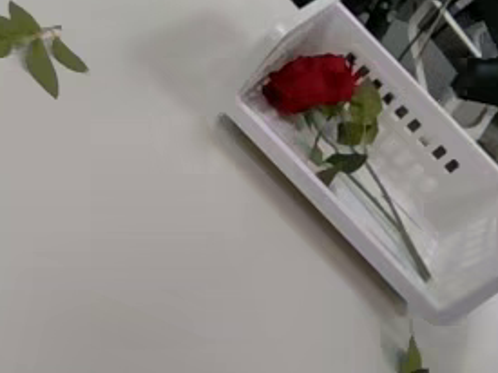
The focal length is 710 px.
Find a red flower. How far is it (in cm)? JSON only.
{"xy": [312, 80], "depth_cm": 85.7}
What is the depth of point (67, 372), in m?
0.486
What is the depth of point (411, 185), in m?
0.972
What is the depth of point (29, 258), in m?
0.526
